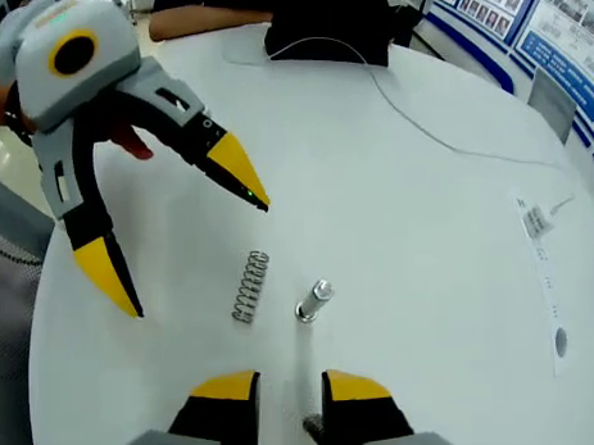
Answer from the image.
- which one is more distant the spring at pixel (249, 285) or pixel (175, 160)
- Pixel (175, 160)
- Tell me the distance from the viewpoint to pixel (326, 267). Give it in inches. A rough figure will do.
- 8 in
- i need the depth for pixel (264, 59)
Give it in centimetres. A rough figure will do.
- 39 cm
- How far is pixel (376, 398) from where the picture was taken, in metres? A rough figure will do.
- 0.07 m
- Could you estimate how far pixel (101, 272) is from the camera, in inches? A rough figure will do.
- 4 in
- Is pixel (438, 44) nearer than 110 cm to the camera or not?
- No
